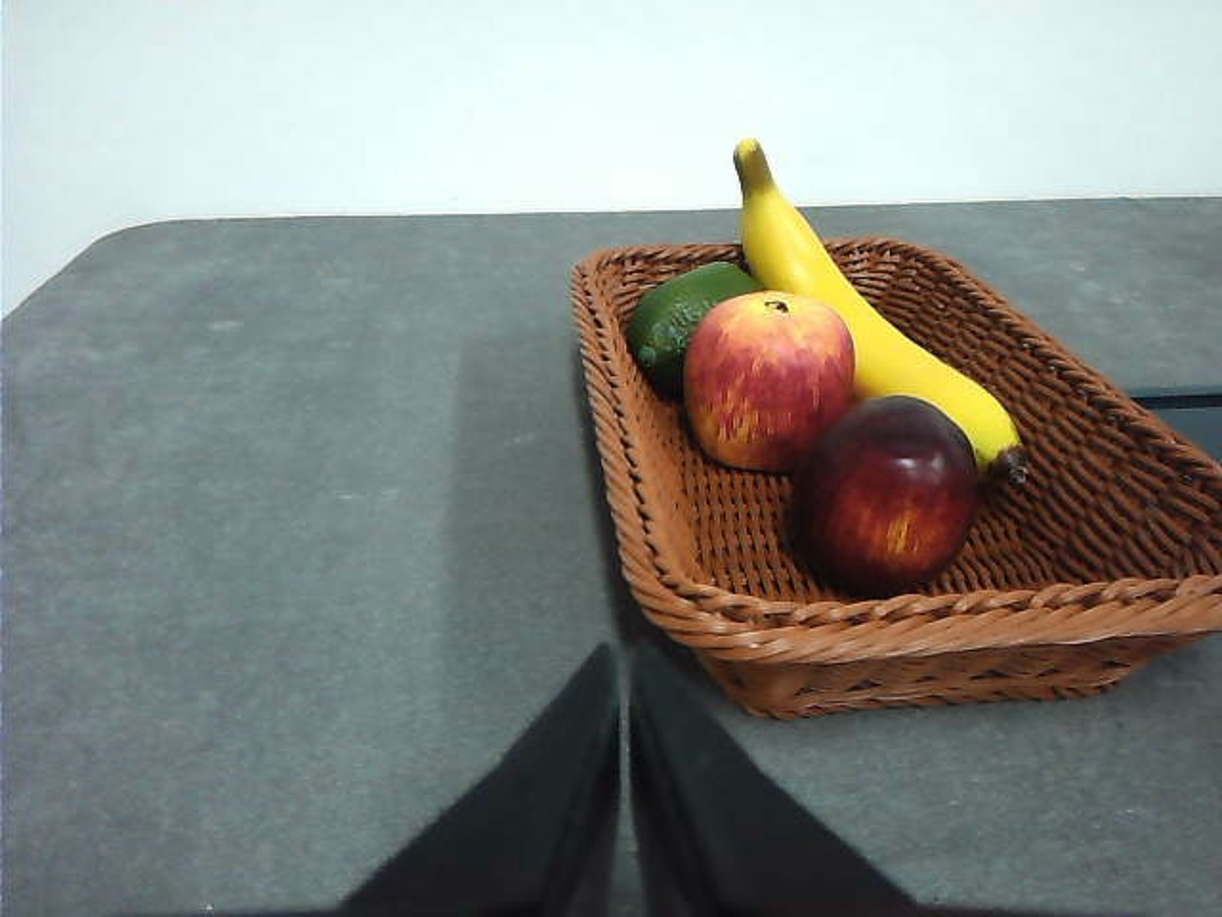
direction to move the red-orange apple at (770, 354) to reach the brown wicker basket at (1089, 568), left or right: right
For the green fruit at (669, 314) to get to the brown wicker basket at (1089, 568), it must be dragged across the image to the right.
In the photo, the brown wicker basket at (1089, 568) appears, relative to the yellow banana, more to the right.
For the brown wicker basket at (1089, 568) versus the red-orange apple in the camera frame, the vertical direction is down.
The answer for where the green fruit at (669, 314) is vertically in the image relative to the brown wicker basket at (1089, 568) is up.
